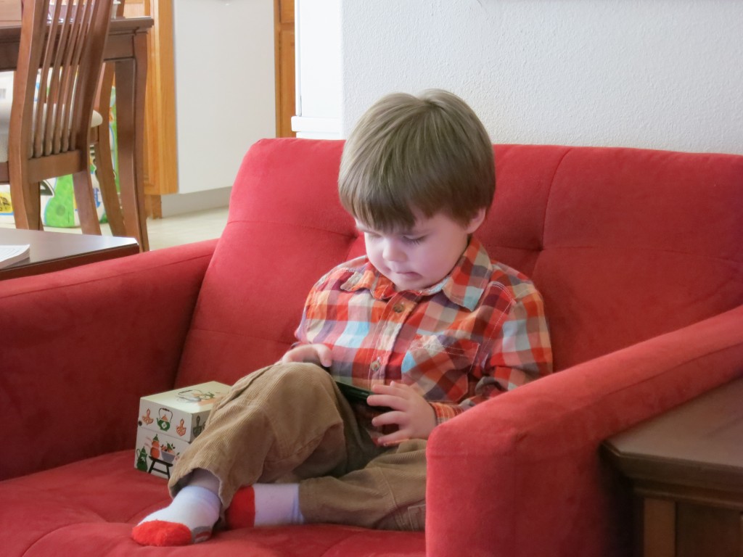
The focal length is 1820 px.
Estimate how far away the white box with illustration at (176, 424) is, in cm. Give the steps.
Opposite edges: (209, 381), (148, 473)
True span ~ 12.8 cm
Apparent span = sqrt((209 - 148)**2 + (473 - 381)**2) = 110 px
Distance from the camera = focal length * true span / apparent span = 1820 * 12.8 / 110 = 211.8 cm
